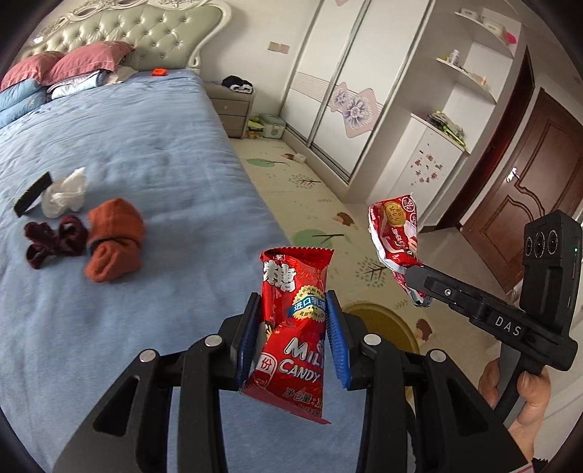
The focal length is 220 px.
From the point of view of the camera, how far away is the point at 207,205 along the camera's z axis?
0.824ft

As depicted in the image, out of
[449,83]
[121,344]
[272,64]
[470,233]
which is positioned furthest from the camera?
[470,233]

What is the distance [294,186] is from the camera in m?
1.383

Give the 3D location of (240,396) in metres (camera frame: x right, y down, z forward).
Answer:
(-0.034, 0.100, 0.119)

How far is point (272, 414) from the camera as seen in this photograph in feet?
0.377

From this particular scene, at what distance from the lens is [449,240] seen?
1709 mm

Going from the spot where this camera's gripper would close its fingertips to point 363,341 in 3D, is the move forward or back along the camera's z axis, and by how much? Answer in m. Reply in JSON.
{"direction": "back", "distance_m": 0.053}

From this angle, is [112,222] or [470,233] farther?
[470,233]

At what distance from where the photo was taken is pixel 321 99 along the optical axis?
1.475m

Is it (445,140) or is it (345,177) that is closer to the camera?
(445,140)

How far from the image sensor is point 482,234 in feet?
5.690

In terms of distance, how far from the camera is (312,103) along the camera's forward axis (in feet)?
5.161

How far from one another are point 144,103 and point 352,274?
1.069m

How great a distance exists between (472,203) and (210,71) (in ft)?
9.281

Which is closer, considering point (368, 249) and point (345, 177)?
point (368, 249)

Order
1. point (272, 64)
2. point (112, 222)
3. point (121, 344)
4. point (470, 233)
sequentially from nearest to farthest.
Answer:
point (121, 344) → point (112, 222) → point (272, 64) → point (470, 233)

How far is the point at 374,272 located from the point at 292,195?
0.642 meters

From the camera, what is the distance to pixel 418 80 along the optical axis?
88.7cm

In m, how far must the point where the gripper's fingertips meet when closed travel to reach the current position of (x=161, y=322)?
0.099

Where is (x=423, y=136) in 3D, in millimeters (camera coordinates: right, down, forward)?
(780, -640, 1066)

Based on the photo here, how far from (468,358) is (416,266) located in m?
1.249

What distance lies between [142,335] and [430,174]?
151.8 cm

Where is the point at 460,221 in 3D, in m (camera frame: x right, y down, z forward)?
(1.833, -0.246, 1.955)

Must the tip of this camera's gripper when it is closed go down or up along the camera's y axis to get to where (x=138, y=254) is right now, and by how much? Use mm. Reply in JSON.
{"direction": "up", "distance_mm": 25}

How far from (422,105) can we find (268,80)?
1403 mm

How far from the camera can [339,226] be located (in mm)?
1228

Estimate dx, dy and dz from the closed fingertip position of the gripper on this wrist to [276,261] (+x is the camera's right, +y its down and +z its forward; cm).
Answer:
(-0.9, -2.4, 0.3)
